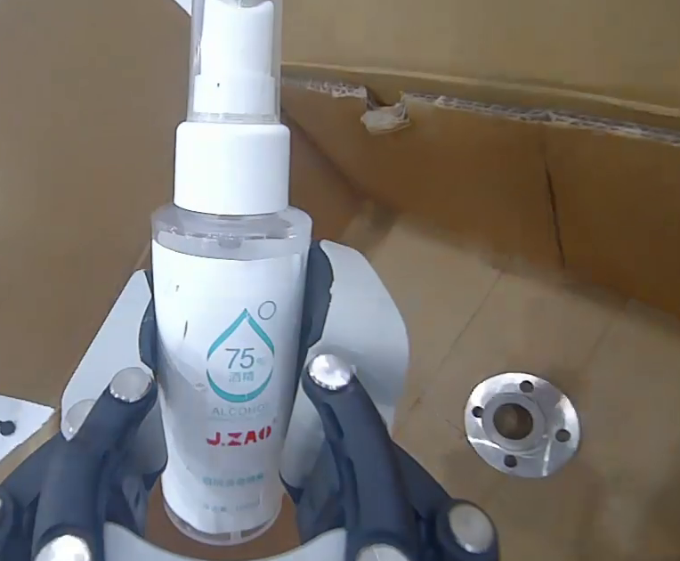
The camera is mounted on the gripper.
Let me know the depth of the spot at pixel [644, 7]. 11.6 centimeters
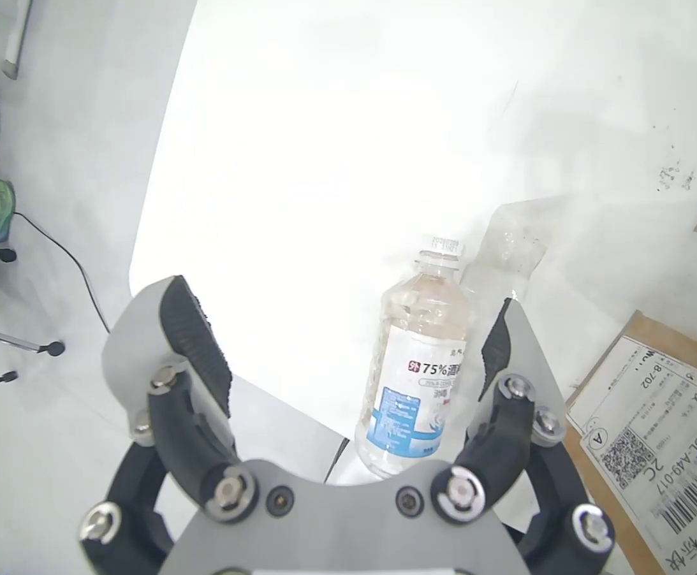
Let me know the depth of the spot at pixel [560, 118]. 20.5 centimeters
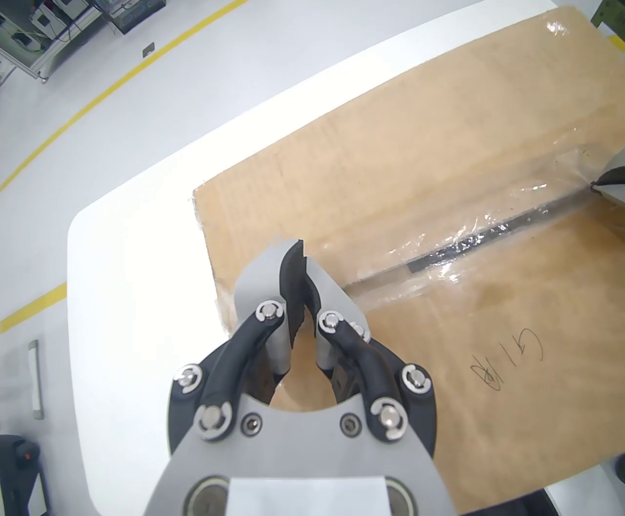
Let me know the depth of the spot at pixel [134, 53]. 165.3 centimeters
